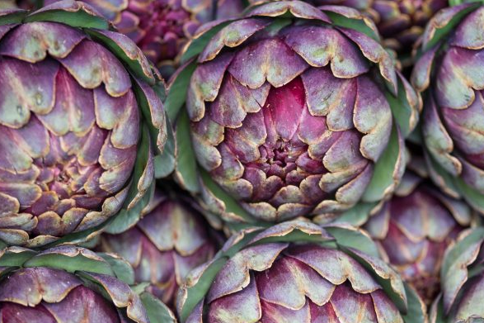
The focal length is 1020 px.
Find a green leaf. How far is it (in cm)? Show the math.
Position in the image: (69, 263)
Edges: (25, 261), (112, 269)
Size in pixels = √((112 - 25)² + (269 - 261)²) = 87 px
Real size ≈ 3.5 cm
Depth = focal length × real size / size in pixels = 1020 × 3.5 / 87 = 41.0 cm
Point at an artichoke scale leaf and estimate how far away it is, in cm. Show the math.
Position in the image: (387, 163)
Edges: (373, 201), (400, 130)
Size in pixels = √((400 - 373)² + (201 - 130)²) = 76 px
Real size ≈ 3.4 cm
Depth = focal length × real size / size in pixels = 1020 × 3.4 / 76 = 45.6 cm
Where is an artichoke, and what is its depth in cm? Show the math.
Position in the image: (290, 115)
Edges: (169, 115), (416, 115)
Size in pixels = 416 - 169 = 247 px
Real size ≈ 10.5 cm
Depth = focal length × real size / size in pixels = 1020 × 10.5 / 247 = 43.4 cm
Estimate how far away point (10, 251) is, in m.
0.406
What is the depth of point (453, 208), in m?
0.488
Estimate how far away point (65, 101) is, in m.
0.400
